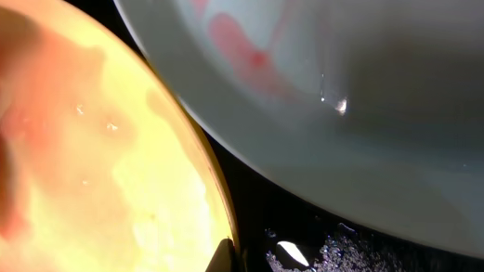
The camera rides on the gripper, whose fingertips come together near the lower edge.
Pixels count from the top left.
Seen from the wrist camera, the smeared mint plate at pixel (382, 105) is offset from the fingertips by 4.3 centimeters right.
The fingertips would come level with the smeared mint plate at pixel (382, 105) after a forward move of 1.0 centimeters.
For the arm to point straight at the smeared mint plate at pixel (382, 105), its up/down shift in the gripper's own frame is 4.8 centimeters up.
